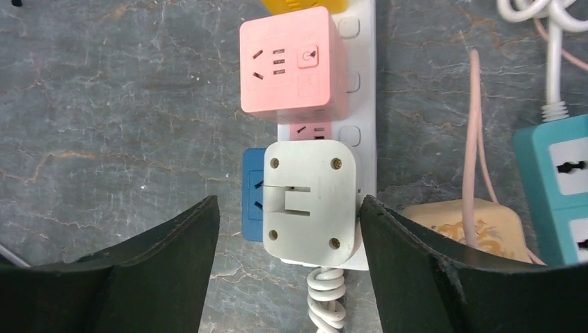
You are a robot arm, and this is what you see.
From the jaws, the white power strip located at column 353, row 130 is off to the right as seen in the photo.
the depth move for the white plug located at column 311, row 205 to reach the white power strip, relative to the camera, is farther
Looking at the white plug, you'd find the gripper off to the left in this shot.
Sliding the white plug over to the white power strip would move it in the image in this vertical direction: up.
